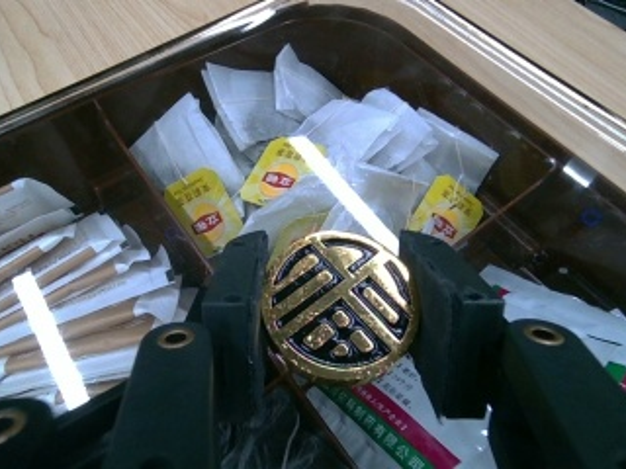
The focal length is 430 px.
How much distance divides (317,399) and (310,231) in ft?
0.180

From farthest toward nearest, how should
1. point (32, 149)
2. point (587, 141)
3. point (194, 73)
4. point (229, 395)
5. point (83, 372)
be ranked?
point (587, 141)
point (194, 73)
point (32, 149)
point (83, 372)
point (229, 395)

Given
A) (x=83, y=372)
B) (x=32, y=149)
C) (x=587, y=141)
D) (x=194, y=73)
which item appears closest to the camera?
(x=83, y=372)

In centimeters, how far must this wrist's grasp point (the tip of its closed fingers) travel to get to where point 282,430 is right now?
4.9

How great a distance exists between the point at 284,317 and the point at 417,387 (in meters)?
0.073

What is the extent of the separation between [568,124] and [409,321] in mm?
236

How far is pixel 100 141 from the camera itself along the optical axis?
0.170 m

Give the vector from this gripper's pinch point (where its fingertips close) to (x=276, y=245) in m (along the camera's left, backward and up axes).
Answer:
(0.017, -0.032, 0.003)

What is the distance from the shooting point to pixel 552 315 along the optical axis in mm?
153

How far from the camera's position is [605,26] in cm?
31.3

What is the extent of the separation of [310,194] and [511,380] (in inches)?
3.71

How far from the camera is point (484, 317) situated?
0.071 m

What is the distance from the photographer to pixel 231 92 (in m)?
0.180

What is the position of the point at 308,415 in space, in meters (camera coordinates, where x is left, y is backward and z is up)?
(0.001, -0.117, -0.050)

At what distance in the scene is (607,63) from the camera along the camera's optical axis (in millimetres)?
291

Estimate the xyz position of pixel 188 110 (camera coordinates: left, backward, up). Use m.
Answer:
(0.051, -0.171, 0.050)

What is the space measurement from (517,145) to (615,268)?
0.059 meters

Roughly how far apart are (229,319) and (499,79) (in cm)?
27.0

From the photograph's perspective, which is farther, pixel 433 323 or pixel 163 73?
pixel 163 73

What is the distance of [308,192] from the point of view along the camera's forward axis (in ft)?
0.481

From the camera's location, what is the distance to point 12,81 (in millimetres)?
241

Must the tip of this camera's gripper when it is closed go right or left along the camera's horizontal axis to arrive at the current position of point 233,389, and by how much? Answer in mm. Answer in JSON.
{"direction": "left", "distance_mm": 18}

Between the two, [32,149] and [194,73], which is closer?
[32,149]

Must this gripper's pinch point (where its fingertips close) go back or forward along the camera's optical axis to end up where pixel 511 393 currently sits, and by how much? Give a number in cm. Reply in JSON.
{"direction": "back", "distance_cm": 4.5}

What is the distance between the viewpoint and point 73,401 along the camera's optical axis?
9.1cm

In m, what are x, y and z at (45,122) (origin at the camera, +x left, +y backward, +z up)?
(0.098, -0.152, 0.041)

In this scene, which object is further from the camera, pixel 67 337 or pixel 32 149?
pixel 32 149
